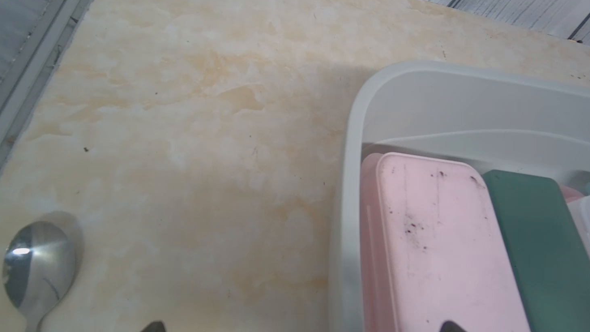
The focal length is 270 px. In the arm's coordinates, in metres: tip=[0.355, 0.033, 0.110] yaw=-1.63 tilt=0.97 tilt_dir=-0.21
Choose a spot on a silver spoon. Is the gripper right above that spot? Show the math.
Silver spoon: pixel (36, 266)
Spot straight below the gripper: (260, 325)
Offset right in the picture ≈ -0.128 m
Offset up in the picture ≈ 0.026 m
Picture right, in the arm's axes = (cos(yaw), sin(yaw)) = (cos(-1.63), sin(-1.63)) = (-0.059, -0.998)
Picture up, in the arm's axes = (-sin(yaw), cos(yaw)) = (0.998, -0.059)
Move = offset right × picture right + offset up × picture up = -0.128 × (-0.059, -0.998) + 0.026 × (0.998, -0.059) = (0.034, 0.126) m
Target = tip + move = (0.355, 0.033) + (0.034, 0.126) = (0.389, 0.159) m
Length of the move = √(0.034² + 0.126²) = 0.131 m
Lined up (within 0.02 m)? 0.131 ≥ 0.02, so no
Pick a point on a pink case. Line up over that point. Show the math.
Pink case: pixel (439, 254)
Spot straight below the gripper: (260, 325)
Offset right in the picture ≈ 0.094 m
Offset up in the picture ≈ 0.034 m
Picture right, in the arm's axes = (cos(yaw), sin(yaw)) = (cos(-1.63), sin(-1.63)) = (-0.059, -0.998)
Picture up, in the arm's axes = (-sin(yaw), cos(yaw)) = (0.998, -0.059)
Move = offset right × picture right + offset up × picture up = 0.094 × (-0.059, -0.998) + 0.034 × (0.998, -0.059) = (0.028, -0.096) m
Target = tip + move = (0.355, 0.033) + (0.028, -0.096) = (0.383, -0.063) m
Length of the move = √(0.028² + (-0.096)²) = 0.100 m
Lined up before moving (within 0.02 m)? 0.100 ≥ 0.02, so no
